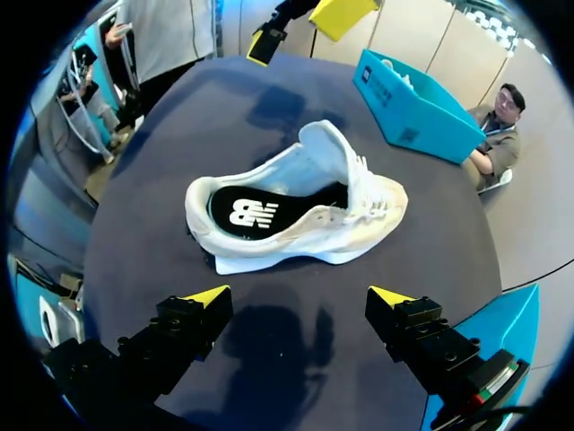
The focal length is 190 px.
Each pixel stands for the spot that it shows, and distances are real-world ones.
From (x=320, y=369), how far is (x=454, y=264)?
0.306 meters

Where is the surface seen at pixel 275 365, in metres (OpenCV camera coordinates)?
(-0.030, 0.180, 0.183)

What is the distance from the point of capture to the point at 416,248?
0.274 metres

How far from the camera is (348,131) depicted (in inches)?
14.59

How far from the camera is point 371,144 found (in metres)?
0.363

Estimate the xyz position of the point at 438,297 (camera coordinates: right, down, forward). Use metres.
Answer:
(0.237, 0.132, 0.240)

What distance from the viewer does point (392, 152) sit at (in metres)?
0.365

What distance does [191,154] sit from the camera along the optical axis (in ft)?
0.976

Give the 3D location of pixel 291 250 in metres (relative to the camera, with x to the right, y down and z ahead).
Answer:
(-0.007, 0.028, 0.179)

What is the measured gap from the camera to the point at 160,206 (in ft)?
0.817

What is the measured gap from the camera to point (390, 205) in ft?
0.740

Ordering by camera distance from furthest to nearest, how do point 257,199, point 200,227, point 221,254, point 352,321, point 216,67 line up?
point 216,67 → point 352,321 → point 257,199 → point 221,254 → point 200,227

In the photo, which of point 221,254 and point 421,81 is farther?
point 421,81

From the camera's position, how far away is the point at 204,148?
306 mm

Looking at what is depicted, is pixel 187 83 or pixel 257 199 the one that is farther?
pixel 187 83

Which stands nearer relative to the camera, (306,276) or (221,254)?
(221,254)

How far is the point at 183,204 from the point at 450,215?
0.517 m

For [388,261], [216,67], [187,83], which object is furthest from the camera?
[216,67]

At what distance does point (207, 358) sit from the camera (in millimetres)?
173

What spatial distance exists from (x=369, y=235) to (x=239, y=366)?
234mm

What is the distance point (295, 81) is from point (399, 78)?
0.310m

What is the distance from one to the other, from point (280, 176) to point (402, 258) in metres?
0.221

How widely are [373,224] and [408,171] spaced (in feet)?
0.739
